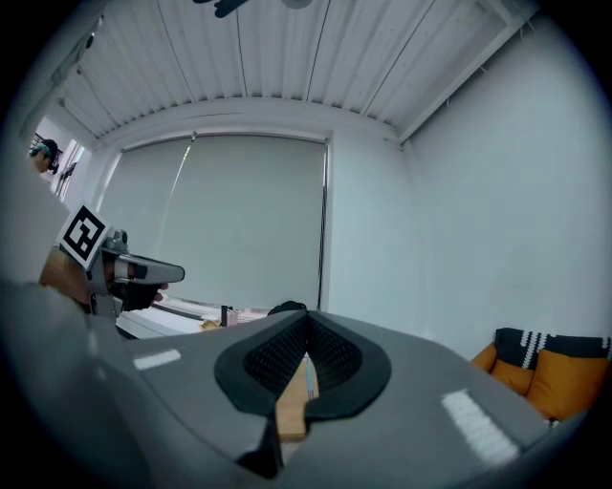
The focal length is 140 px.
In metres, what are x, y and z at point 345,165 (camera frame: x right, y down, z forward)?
(0.366, -0.760, 1.315)

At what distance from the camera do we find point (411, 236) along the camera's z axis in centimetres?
131.0

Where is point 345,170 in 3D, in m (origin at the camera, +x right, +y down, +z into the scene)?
(0.361, -0.702, 1.306)

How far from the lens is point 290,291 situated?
1290 mm

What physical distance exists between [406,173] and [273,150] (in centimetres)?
158.3

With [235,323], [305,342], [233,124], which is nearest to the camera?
[305,342]

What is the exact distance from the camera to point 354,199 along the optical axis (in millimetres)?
1269

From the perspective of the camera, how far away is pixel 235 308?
3.894ft

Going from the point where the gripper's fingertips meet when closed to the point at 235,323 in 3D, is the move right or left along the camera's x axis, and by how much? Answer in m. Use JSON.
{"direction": "left", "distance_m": 0.620}

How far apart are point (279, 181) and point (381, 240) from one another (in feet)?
3.76

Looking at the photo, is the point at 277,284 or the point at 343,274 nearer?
the point at 343,274

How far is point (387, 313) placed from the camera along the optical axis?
1.15 meters

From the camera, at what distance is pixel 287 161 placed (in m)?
1.44

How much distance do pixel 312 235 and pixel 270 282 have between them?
0.59 meters

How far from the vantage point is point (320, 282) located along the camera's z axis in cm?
134.1

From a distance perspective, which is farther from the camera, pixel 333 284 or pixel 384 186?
pixel 384 186

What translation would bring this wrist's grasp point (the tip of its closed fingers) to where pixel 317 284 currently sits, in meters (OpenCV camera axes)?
(0.094, 0.350, 1.238)

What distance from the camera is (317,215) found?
142.8cm

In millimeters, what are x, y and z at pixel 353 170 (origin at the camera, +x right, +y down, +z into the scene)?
(443, -715, 1320)

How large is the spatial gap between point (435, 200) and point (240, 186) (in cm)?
197.8

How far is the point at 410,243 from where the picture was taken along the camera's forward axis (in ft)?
4.25

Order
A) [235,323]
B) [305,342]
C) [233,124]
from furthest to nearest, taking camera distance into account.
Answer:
[233,124] → [235,323] → [305,342]

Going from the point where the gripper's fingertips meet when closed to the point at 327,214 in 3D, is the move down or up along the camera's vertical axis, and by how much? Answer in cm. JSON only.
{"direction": "up", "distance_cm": 32.1}

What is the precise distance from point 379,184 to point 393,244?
2.035 ft

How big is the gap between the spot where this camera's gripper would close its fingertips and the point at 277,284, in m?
1.25

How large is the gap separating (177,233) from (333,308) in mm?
1659

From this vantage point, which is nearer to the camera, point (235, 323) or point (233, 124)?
point (235, 323)
